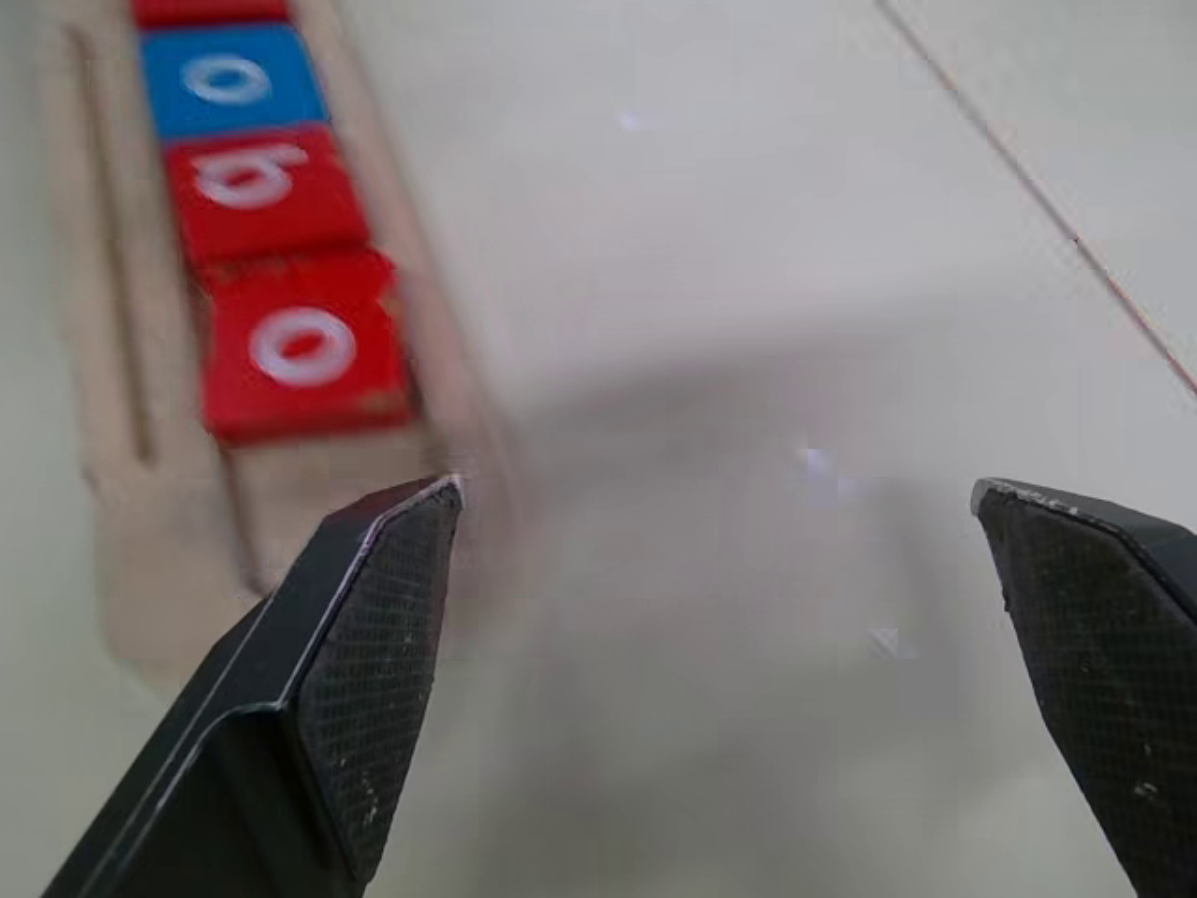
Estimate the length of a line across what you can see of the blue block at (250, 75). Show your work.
Real size ≈ 2.9 cm
Edge pixels: (148, 87), (310, 69)
Size in the image = √((310 − 148)² + (87 − 69)²) = 163 px
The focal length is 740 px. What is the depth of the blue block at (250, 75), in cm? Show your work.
Distance = focal length × real size ÷ size in the image = 740 × 2.9 ÷ 163 = 13.2 cm
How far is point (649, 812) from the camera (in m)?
0.101
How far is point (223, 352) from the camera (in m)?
0.113
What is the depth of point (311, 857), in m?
0.063
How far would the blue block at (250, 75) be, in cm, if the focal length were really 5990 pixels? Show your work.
Distance = focal length × real size ÷ size in the image = 5990 × 2.9 ÷ 163 = 106.6 cm
